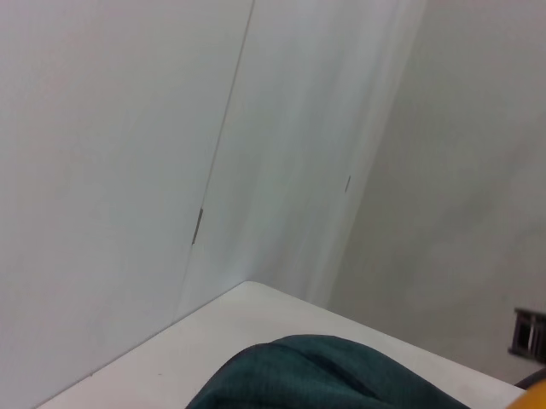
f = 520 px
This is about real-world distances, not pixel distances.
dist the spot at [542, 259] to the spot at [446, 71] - 0.60 meters.
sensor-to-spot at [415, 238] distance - 1.61 meters.
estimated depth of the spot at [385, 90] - 1.32 meters.
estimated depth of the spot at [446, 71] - 1.50 meters.
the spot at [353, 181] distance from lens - 1.37 meters.
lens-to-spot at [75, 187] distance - 0.37 meters.
